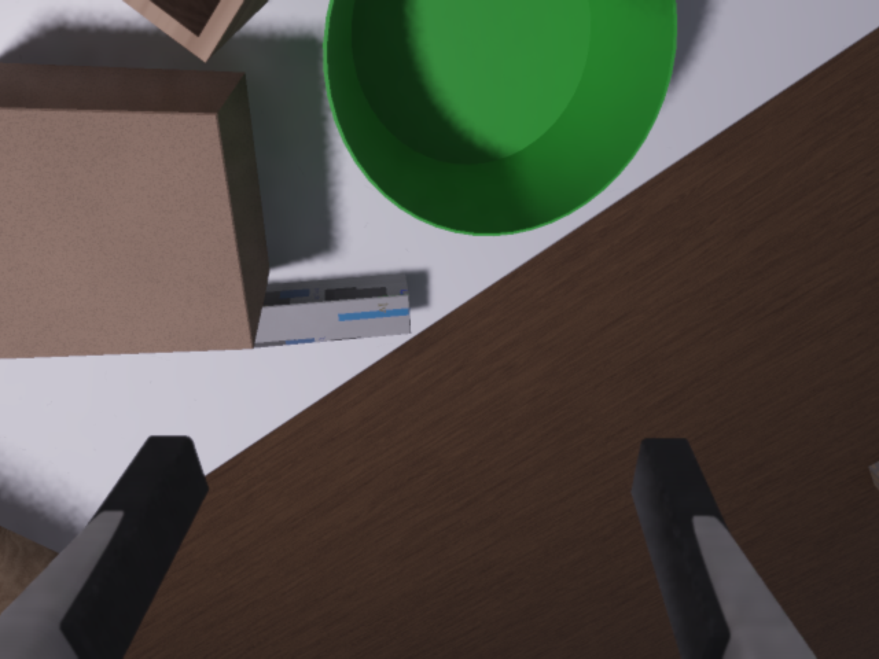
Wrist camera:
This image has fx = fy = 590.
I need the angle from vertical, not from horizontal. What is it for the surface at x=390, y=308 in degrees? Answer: about 90 degrees
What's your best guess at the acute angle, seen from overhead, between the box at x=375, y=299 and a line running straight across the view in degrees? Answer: about 1 degree
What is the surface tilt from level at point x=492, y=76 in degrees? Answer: about 0 degrees
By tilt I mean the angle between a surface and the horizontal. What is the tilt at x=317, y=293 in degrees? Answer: about 90 degrees
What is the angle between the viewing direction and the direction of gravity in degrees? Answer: about 35 degrees
